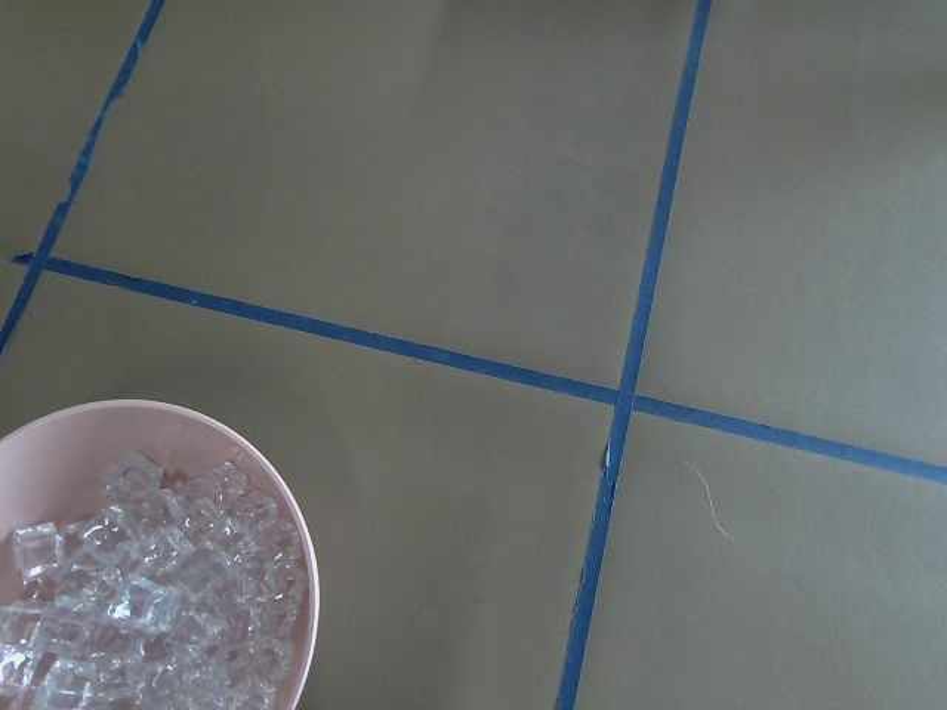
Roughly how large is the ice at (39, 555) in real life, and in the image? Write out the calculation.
Physical span ≈ 2.5 cm
Edges: (33, 526), (43, 573)
Span in pixels = sqrt((43 - 33)^2 + (573 - 526)^2) = 48 px
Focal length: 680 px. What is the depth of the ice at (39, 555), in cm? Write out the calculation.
Depth = focal length * physical span / span in pixels = 680 * 2.5 / 48 = 35.4 cm
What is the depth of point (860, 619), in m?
0.398
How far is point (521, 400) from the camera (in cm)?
43.5
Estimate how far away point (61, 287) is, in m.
0.457
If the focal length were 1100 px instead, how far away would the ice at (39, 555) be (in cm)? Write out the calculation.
Depth = focal length * physical span / span in pixels = 1100 * 2.5 / 48 = 57.3 cm
